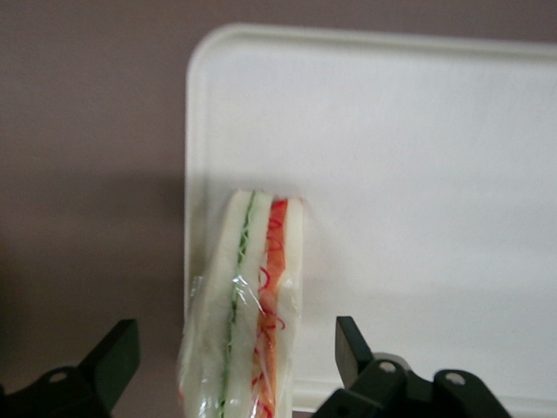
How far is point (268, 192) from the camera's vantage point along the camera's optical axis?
23.6 centimetres

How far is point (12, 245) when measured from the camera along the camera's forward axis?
254mm

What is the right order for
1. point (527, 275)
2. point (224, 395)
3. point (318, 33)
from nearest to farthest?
point (224, 395) → point (318, 33) → point (527, 275)

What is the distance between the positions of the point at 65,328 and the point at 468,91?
0.343 meters

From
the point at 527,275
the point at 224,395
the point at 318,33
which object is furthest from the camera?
the point at 527,275

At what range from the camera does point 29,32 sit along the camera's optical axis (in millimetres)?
223

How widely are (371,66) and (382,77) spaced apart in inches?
0.41

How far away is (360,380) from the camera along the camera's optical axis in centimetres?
10.2

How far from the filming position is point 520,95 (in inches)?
8.58

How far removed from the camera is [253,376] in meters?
0.167

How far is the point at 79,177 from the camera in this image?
24.1 cm

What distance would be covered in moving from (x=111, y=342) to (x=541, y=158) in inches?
10.71

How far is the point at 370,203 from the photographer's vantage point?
235mm

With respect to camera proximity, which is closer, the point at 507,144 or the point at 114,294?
the point at 507,144

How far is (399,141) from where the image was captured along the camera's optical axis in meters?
0.226

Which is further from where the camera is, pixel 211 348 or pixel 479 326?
pixel 479 326

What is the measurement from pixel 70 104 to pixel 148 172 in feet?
0.228

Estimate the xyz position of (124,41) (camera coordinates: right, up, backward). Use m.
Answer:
(-0.103, 0.114, -0.222)

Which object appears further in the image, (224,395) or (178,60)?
(178,60)

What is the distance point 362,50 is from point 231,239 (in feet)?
0.479

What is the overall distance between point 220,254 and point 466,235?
17.3 centimetres

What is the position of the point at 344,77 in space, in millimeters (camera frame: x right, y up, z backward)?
(41, 88, -219)

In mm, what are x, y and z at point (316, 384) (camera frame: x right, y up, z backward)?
(28, -135, -266)
